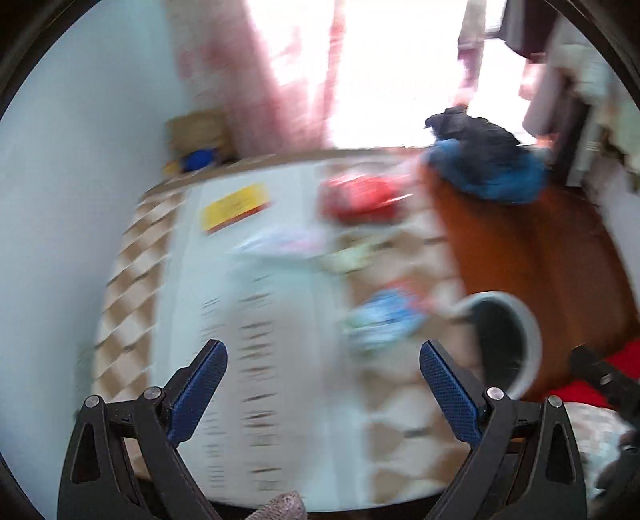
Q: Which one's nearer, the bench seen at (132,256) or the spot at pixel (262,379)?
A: The spot at pixel (262,379).
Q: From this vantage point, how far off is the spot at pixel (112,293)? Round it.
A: Roughly 34 centimetres.
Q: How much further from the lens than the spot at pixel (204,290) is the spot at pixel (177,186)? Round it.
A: Roughly 13 centimetres.
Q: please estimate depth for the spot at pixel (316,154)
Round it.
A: Roughly 47 centimetres.
